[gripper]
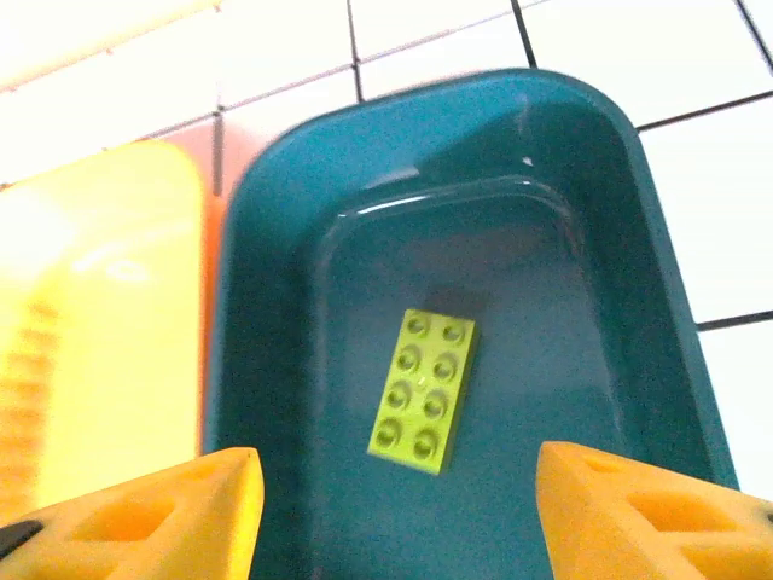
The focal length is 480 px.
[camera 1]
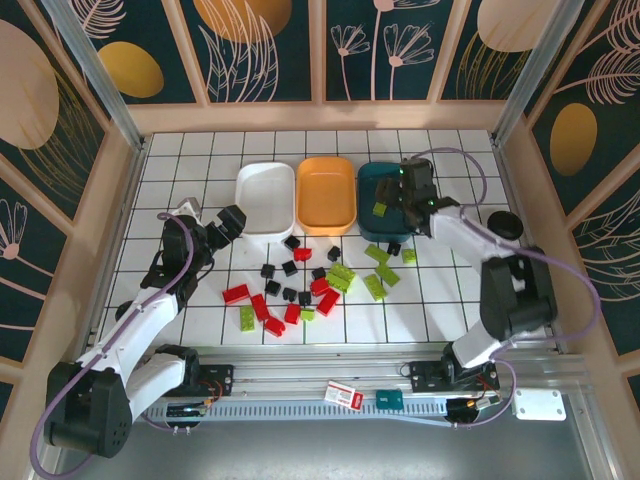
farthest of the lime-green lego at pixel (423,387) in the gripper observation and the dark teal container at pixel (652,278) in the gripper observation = The lime-green lego
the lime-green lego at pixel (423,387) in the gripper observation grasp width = 32 millimeters
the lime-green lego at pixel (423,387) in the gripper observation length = 64 millimeters
